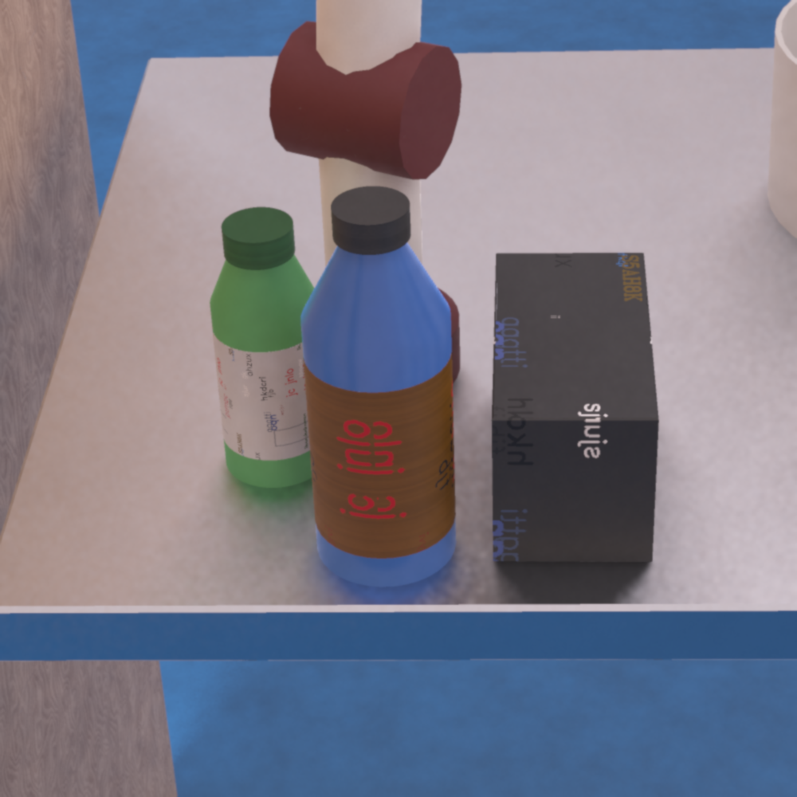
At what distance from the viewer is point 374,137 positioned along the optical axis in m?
0.862

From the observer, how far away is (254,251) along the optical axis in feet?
2.763

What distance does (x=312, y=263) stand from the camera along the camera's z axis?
1.058 metres

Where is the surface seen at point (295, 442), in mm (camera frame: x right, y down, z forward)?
(-45, 19, 890)

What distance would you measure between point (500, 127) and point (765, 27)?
172.4 cm

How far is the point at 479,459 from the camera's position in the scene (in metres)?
0.913

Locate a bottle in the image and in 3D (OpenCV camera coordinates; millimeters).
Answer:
(379, 399), at (-7, 0, 790)

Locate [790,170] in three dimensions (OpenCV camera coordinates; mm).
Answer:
(200, -117, 1049)

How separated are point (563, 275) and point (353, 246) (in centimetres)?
15.8

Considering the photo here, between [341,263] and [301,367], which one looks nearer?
[341,263]

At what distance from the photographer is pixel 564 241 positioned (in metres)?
1.067

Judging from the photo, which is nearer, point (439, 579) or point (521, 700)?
point (439, 579)

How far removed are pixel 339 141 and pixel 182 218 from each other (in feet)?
0.804

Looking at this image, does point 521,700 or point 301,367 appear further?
point 521,700

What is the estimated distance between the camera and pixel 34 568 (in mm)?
861

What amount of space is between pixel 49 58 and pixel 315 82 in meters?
0.378

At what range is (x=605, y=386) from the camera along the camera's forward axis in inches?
32.59

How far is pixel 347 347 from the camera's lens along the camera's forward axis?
0.780 metres
